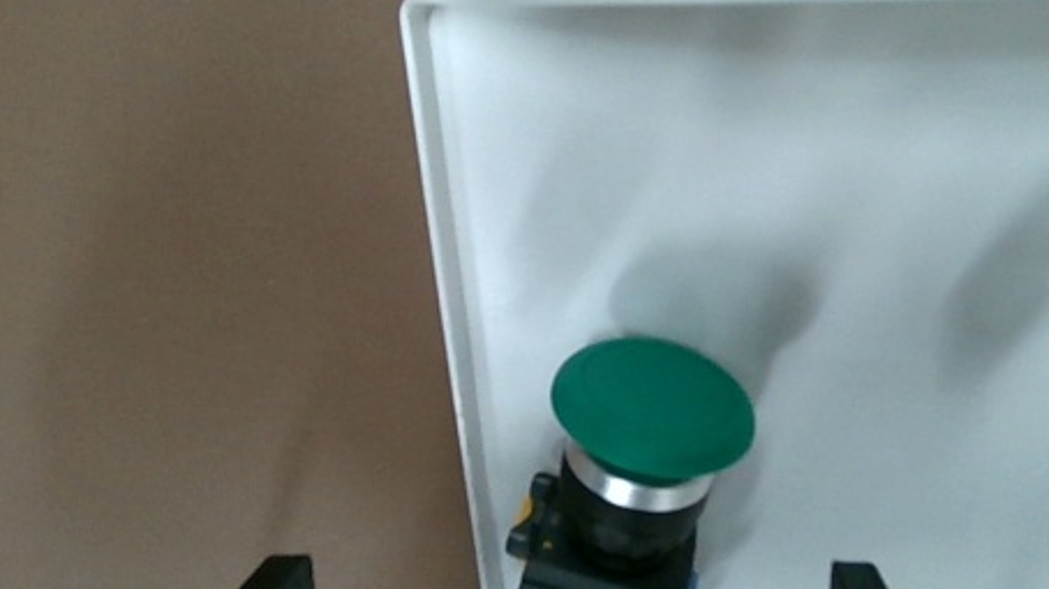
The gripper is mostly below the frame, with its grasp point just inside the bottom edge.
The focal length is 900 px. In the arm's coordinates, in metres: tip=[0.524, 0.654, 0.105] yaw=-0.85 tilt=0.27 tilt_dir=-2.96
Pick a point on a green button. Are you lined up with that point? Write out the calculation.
Green button: at (629, 507)
Where the gripper would land: (599, 516)
Error right in the picture ≈ 0.006 m
Error up in the picture ≈ 0.004 m
Picture right, in the arm's axes = (cos(yaw), sin(yaw)) = (cos(-0.85), sin(-0.85)) = (0.660, -0.751)
Picture up, in the arm's axes = (-sin(yaw), cos(yaw)) = (0.751, 0.660)
Move = error right * picture right + error up * picture up = 0.006 * (0.660, -0.751) + 0.004 * (0.751, 0.660) = (0.007, -0.002) m
New position = tip + move = (0.524, 0.654) + (0.007, -0.002) = (0.531, 0.652) m
Length of the move = sqrt(0.007^2 + (-0.002)^2) = 0.007 m
Lined up (within 0.02 m)? 0.007 < 0.02, so yes
